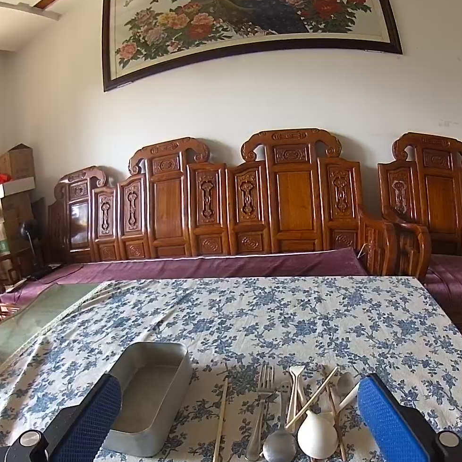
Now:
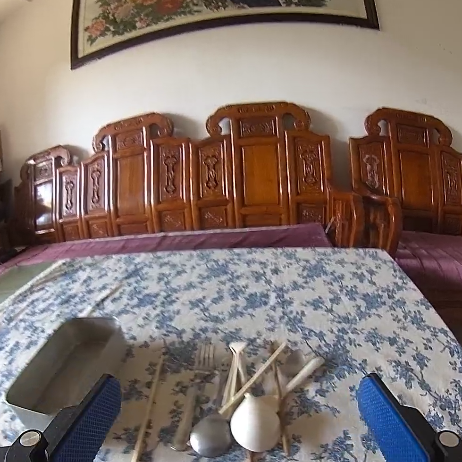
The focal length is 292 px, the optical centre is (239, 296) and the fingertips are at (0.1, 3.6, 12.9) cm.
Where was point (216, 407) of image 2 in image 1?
[282, 424]
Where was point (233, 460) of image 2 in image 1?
out of view
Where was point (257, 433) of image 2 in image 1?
[319, 444]
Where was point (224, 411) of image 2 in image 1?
[289, 426]
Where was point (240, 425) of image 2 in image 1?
[305, 437]
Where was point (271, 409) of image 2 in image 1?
[329, 424]
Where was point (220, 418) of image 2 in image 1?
[286, 433]
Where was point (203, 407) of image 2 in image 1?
[269, 423]
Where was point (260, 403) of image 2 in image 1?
[320, 418]
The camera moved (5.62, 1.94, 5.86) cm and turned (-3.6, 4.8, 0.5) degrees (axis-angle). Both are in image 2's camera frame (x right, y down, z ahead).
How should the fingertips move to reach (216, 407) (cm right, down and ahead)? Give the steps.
Match in image 1: (282, 424)
Lens distortion: too large to triangulate
Depth by eye ≈ 33.8 cm
Right of the camera ≈ -2.9 cm
Down from the camera ≈ 13.6 cm
Offset = (right, down, depth) − fingertips = (-2.9, 13.6, 33.8) − (0.1, 3.6, 12.9) = (-3.0, 10.0, 20.9) cm
Between the fingers? no
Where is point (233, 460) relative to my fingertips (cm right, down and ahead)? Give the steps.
Match in image 1: out of view, so can't triangulate
Depth by eye ≈ 27.2 cm
Right of the camera ≈ -0.6 cm
Down from the camera ≈ 17.2 cm
Offset = (right, down, depth) − fingertips = (-0.6, 17.2, 27.2) − (0.1, 3.6, 12.9) = (-0.7, 13.6, 14.3) cm
Between the fingers? no
